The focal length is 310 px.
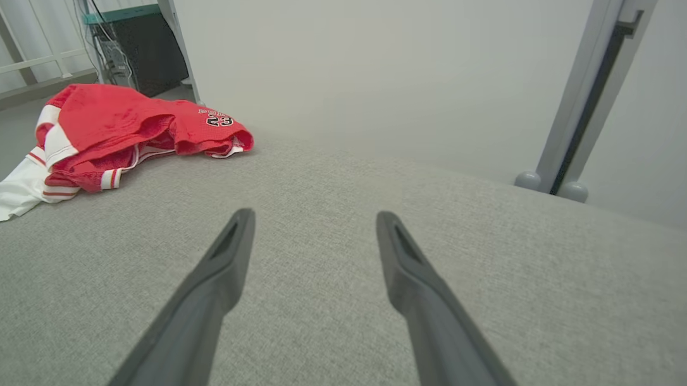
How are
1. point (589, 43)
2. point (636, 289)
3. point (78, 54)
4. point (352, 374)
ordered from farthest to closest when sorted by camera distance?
point (78, 54)
point (589, 43)
point (636, 289)
point (352, 374)

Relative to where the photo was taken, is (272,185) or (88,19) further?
(88,19)

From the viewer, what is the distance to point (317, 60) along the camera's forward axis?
695 mm

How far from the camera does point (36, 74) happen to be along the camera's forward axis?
1974 millimetres

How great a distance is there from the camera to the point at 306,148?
42.1 cm

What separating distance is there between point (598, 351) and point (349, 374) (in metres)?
0.137

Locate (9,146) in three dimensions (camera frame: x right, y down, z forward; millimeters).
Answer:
(-1737, -248, 1429)

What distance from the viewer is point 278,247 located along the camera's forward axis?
24.3cm

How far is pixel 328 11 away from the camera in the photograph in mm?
627

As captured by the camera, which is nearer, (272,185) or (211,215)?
(211,215)

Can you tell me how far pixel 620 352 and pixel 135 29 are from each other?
85.73 inches

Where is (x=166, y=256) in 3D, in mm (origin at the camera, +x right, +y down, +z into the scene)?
(-143, 51, 237)

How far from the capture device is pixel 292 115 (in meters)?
0.817

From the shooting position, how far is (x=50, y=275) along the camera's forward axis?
0.227 meters

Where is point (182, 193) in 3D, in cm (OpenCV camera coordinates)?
(-17.0, 0.0, 31.5)

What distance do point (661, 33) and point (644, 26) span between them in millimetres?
22

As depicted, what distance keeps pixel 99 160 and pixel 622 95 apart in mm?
699

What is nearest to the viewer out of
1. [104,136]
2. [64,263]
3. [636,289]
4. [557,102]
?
[636,289]

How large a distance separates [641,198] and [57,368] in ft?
2.398

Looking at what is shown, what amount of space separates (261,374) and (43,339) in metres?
0.158

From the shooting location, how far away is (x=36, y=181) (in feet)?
1.054

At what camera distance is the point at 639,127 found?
1.520 feet

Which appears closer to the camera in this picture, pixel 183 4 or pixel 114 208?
pixel 114 208
